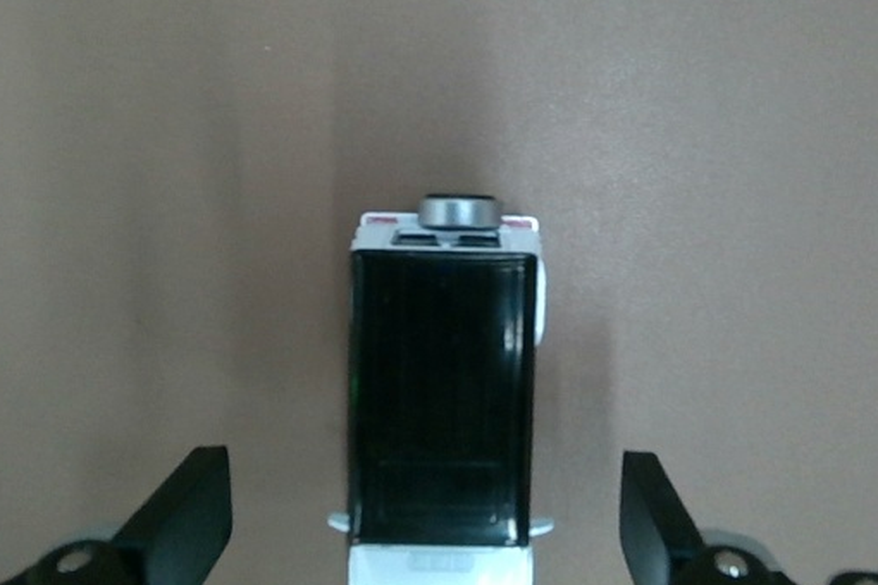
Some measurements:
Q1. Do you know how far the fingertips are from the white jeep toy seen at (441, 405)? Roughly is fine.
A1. 19 mm

